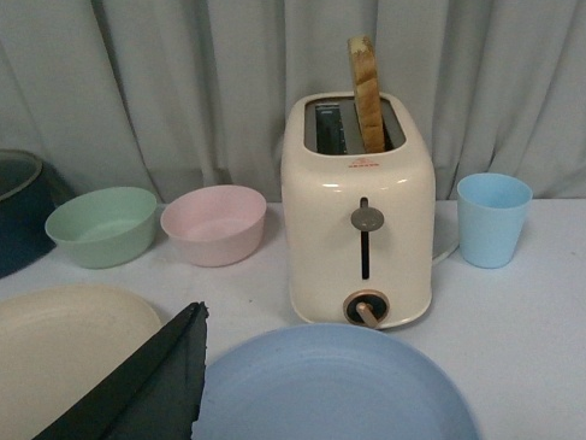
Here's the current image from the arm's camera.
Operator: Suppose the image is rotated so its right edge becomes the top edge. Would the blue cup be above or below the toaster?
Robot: Above
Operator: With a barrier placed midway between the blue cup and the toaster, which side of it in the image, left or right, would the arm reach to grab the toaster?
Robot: Left
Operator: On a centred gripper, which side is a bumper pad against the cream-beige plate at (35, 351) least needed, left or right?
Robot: Right
